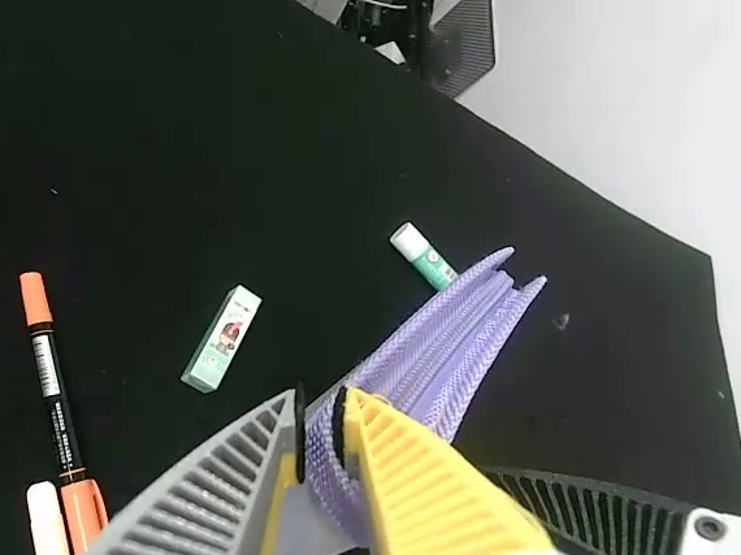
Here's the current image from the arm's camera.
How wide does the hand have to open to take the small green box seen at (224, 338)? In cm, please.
2.0cm

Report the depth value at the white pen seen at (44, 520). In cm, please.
26.0cm

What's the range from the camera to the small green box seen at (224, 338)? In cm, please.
33.5cm

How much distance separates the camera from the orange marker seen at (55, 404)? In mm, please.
280mm

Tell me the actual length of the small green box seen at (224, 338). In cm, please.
6.7cm

